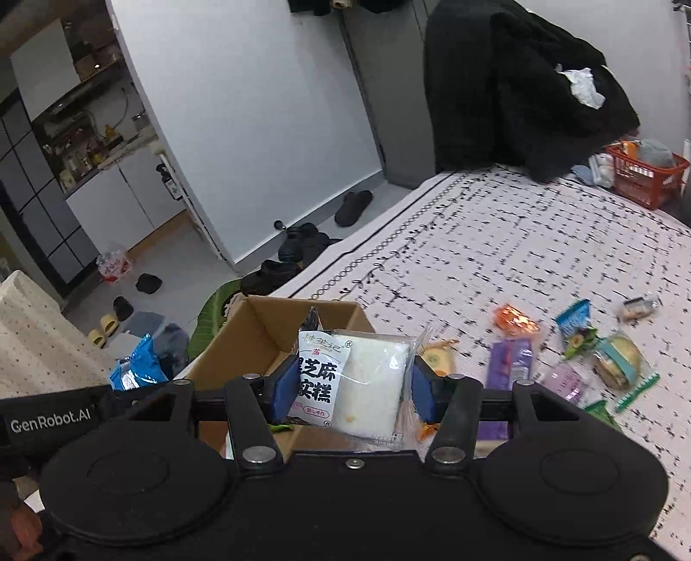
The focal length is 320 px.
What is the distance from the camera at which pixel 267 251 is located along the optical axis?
1.427m

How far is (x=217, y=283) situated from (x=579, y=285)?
1.430 meters

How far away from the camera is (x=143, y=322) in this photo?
4.519 ft

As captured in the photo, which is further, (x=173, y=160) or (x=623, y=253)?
(x=173, y=160)

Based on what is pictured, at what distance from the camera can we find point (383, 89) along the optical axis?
128.5cm

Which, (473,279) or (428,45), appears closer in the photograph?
(473,279)

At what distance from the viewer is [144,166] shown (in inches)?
73.82

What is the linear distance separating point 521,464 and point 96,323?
2258mm

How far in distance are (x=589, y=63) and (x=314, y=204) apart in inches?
50.74

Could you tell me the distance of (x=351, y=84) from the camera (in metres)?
1.343

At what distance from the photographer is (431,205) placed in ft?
1.730

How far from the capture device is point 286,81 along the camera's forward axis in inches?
45.70

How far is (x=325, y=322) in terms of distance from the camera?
32.2cm

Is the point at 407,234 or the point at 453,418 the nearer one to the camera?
the point at 453,418

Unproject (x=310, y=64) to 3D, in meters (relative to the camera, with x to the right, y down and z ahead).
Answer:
(-0.196, -0.979, 1.183)

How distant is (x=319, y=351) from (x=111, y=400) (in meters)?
0.087

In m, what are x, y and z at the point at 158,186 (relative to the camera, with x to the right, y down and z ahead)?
(-1.459, -0.730, 2.001)

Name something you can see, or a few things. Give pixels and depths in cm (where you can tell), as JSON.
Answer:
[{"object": "purple bar", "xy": [510, 362], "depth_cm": 26.7}, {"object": "round pastry", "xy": [617, 357], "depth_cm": 22.2}, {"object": "blue packet", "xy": [137, 367], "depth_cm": 15.9}, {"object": "orange packet", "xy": [516, 321], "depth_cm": 30.4}, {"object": "clear-and-white sesame cake packet", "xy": [354, 384]}, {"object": "orange basket", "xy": [643, 172]}]
